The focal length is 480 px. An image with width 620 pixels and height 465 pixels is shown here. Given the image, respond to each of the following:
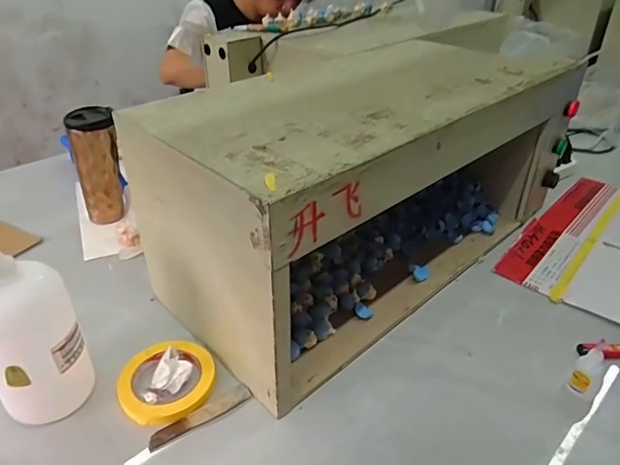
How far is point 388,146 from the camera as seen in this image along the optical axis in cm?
48.2

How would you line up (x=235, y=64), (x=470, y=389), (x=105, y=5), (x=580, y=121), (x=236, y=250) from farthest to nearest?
(x=105, y=5), (x=580, y=121), (x=235, y=64), (x=470, y=389), (x=236, y=250)

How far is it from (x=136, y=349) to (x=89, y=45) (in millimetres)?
1807

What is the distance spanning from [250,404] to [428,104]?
0.414 m

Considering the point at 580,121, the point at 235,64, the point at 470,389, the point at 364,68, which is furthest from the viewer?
the point at 580,121

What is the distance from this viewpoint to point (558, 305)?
0.680 m

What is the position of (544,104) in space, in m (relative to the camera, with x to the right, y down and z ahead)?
(0.337, -0.184, 0.678)

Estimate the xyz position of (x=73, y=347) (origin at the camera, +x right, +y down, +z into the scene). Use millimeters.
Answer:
(-253, 123, 516)

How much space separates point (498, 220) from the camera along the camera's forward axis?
829 millimetres

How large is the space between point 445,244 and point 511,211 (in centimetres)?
15.6

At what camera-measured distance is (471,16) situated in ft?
3.661

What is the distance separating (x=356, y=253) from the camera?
734mm

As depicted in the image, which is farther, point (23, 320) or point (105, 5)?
point (105, 5)

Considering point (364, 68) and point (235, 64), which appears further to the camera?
point (235, 64)

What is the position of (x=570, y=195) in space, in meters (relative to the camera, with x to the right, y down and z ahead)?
(0.510, -0.073, 0.925)

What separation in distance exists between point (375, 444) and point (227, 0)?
4.057ft

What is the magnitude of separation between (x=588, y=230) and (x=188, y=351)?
0.672 meters

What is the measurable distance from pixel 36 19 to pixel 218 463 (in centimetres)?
197.1

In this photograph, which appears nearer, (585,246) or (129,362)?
(129,362)

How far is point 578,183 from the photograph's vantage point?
0.973m

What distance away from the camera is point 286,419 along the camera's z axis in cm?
53.9

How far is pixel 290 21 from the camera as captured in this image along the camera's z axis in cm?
94.5

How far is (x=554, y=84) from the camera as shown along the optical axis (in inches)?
26.33
